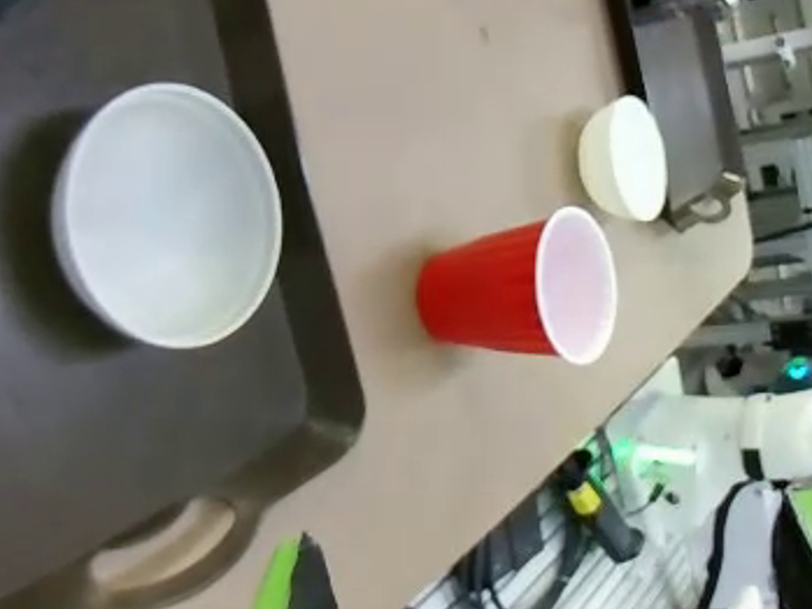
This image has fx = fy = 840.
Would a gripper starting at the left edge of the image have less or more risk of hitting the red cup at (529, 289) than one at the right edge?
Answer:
Less
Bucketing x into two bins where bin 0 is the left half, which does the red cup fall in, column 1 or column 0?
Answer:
Column 1
